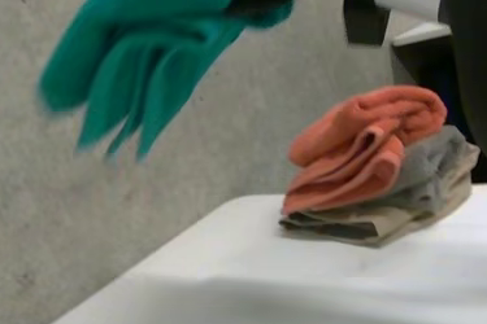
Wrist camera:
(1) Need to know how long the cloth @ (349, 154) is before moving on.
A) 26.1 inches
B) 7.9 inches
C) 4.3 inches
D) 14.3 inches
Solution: B) 7.9 inches
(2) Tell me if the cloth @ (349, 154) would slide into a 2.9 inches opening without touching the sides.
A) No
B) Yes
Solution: A) No
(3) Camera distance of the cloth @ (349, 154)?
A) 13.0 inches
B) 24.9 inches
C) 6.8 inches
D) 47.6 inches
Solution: B) 24.9 inches
